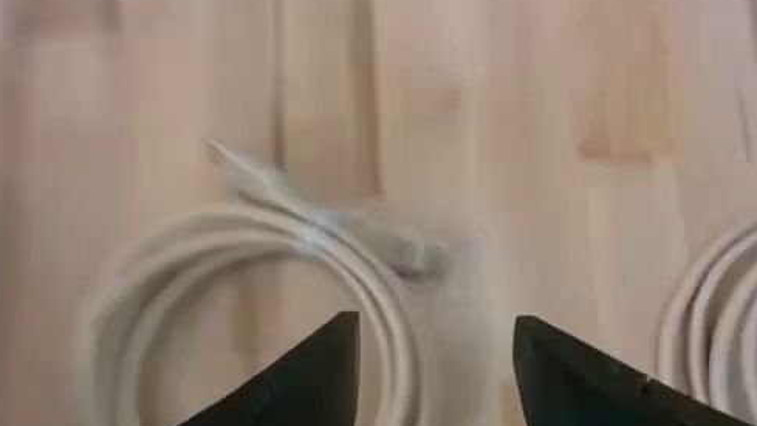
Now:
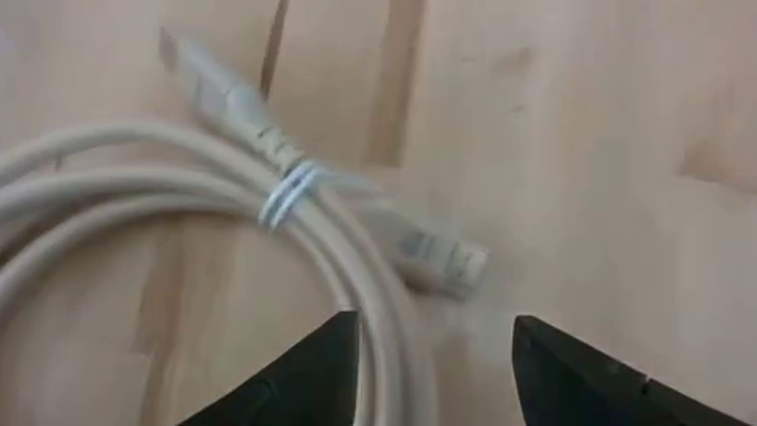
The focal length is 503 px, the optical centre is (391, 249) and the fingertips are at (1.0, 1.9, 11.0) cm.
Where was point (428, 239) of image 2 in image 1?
[410, 246]
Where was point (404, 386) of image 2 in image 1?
[414, 360]
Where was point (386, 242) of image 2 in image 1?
[384, 251]
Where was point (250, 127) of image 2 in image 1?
[280, 196]
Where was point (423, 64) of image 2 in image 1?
[383, 117]
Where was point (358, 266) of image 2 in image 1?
[369, 273]
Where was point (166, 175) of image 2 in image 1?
[234, 239]
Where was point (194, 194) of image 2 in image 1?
[252, 246]
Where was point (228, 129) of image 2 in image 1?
[265, 200]
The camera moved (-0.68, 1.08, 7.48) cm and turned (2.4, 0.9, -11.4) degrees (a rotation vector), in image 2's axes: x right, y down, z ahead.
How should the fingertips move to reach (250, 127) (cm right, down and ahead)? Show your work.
Same point in image 1: (280, 196)
Lens distortion: small
With the camera's turn undone = (280, 196) rotated by (-2.4, -0.9, 11.4) degrees = (283, 195)
Shift in y = 195 - 127 = 68 px
Pixels from centre = 195 - 249 = -54 px
Depth = (focal length * move down - pixels from centre * move ahead) / shift = (503 * 1.08 - (-54) * 7.48) / 68 = (543.24 - (-403.92)) / 68 = 947.16 / 68 = 13.9 cm
Right of the camera = (x - centre x) * depth / focal length = (250 - 391) * 13.9 / 503 = -3.9 cm
Down from the camera = (y - centre y) * depth / focal length = (127 - 249) * 13.9 / 503 = -3.4 cm
Offset = (right, down, depth) - fingertips = (-3.9, -3.4, 13.9) - (1.0, 1.9, 11.0) = (-4.9, -5.3, 2.9) cm
Between the fingers? no
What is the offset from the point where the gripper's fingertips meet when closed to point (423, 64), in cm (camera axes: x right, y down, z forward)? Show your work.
Same point in image 1: (383, 117)
Lens distortion: small
With the camera's turn undone = (383, 117) rotated by (-2.4, -0.9, 11.4) degrees = (399, 139)
Shift in y = 139 - 64 = 75 px
Pixels from centre = 139 - 249 = -110 px
Depth = (focal length * move down - pixels from centre * move ahead) / shift = (503 * 1.08 - (-110) * 7.48) / 75 = (543.24 - (-822.8)) / 75 = 1366.04 / 75 = 18.2 cm
Right of the camera = (x - centre x) * depth / focal length = (423 - 391) * 18.2 / 503 = 1.2 cm
Down from the camera = (y - centre y) * depth / focal length = (64 - 249) * 18.2 / 503 = -6.7 cm
Offset = (right, down, depth) - fingertips = (1.2, -6.7, 18.2) - (1.0, 1.9, 11.0) = (0.2, -8.6, 7.2) cm
Between the fingers? no
